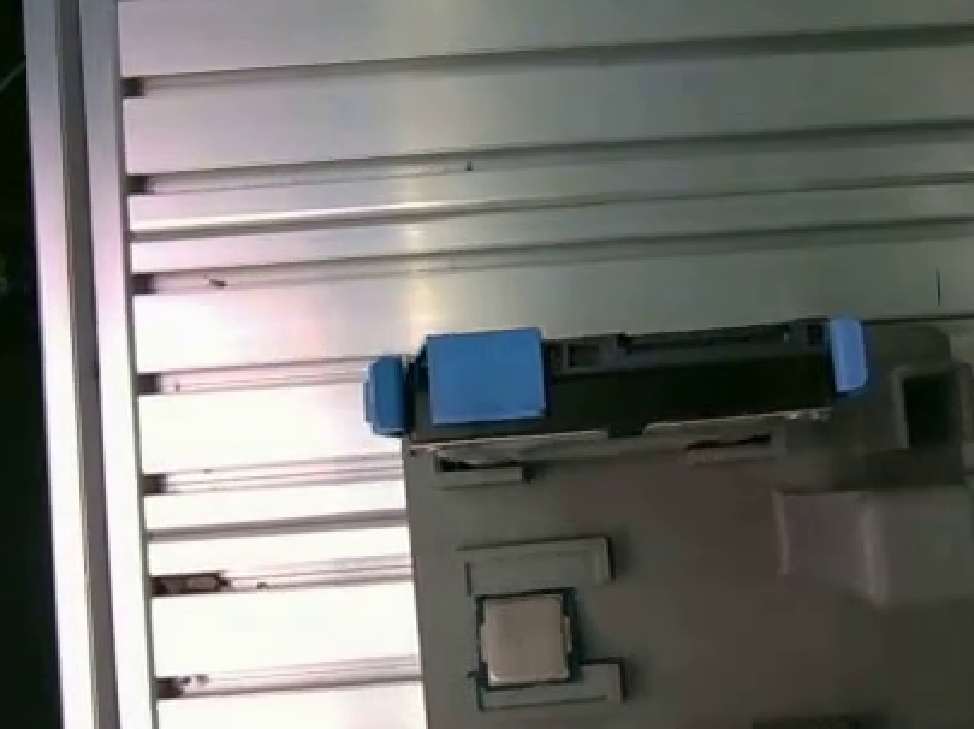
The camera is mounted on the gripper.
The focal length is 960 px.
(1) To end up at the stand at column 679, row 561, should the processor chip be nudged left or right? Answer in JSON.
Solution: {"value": "right"}
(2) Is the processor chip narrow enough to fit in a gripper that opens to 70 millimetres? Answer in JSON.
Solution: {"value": true}
